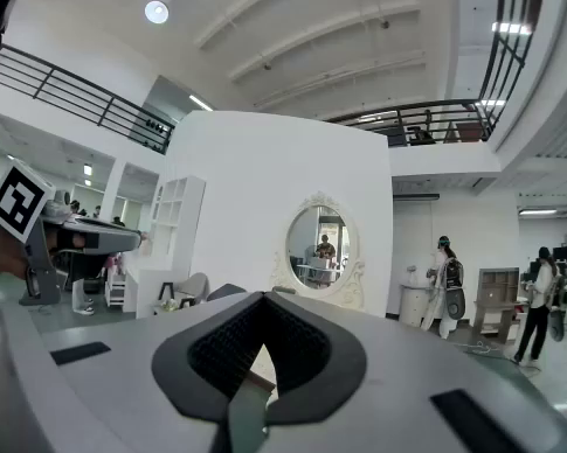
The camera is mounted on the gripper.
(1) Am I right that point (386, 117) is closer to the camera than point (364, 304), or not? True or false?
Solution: False.
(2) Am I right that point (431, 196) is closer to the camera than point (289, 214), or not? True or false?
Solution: False.
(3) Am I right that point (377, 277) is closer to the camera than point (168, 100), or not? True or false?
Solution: True.
